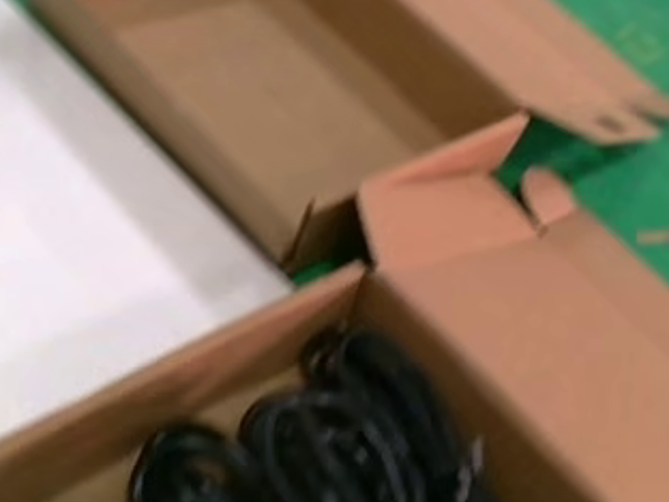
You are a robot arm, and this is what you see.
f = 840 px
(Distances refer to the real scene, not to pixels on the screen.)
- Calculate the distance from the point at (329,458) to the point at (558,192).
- 29.8 centimeters
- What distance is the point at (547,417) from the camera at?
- 35.5 centimeters
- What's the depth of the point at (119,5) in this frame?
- 55.9 centimeters
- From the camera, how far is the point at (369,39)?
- 58.5 centimeters
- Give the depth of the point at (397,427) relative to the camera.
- 35.5 centimeters
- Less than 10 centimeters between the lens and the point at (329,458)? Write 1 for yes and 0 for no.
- 0
